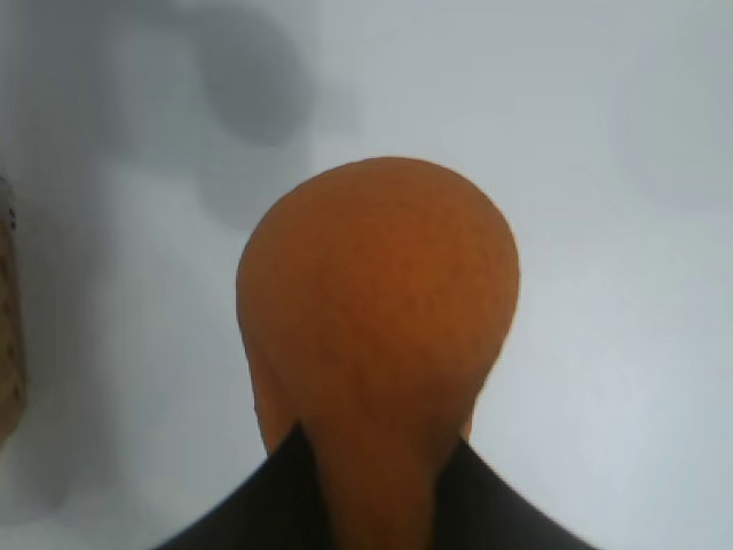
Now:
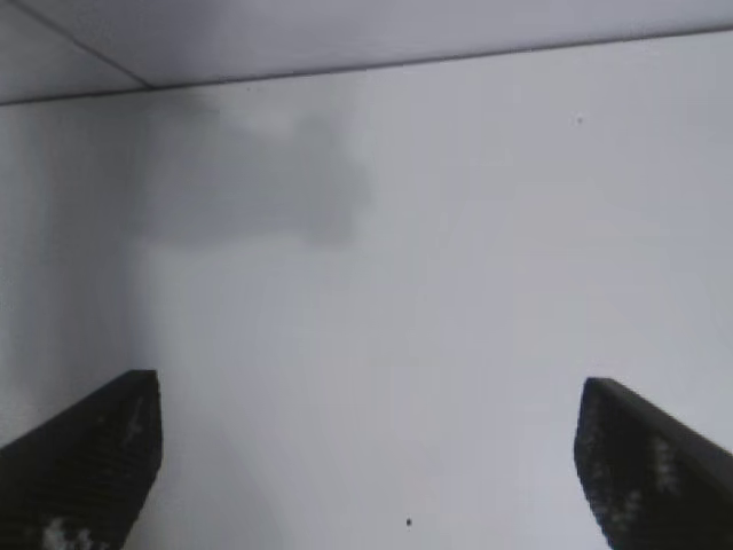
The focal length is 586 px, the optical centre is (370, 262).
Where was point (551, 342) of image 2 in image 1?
[600, 269]
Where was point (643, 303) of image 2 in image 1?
[689, 239]
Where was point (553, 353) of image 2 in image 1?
[601, 280]
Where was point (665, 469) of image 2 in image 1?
on the gripper
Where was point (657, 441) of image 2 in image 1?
on the gripper
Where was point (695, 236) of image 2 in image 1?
out of view
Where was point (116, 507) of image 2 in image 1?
on the gripper
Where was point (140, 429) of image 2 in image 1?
on the gripper
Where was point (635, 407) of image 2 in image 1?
on the gripper
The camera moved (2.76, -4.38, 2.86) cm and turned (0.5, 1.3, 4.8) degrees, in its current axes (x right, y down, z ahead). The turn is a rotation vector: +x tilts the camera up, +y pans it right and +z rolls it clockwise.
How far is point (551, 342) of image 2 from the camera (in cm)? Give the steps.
Match in image 1: (600, 269)
Lens distortion: small
Corrected for the turn = (600, 269) rotated by (-0.5, -1.3, -4.8) degrees = (585, 255)
Shift in y = 255 - 342 = -87 px
Pixels from centre = 255 - 262 = -7 px
Depth = (focal length * move down - pixels from centre * move ahead) / shift = (586 * (-4.38) - (-7) * 2.86) / (-87) = (-2566.68 - (-20.02)) / (-87) = -2546.66 / (-87) = 29.3 cm
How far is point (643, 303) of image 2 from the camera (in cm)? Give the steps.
Match in image 1: (689, 239)
Lens distortion: small
Corrected for the turn = (689, 239) rotated by (-0.5, -1.3, -4.8) degrees = (669, 219)
Shift in y = 219 - 303 = -84 px
Pixels from centre = 219 - 262 = -43 px
Depth = (focal length * move down - pixels from centre * move ahead) / shift = (586 * (-4.38) - (-43) * 2.86) / (-84) = (-2566.68 - (-122.98)) / (-84) = -2443.7 / (-84) = 29.1 cm
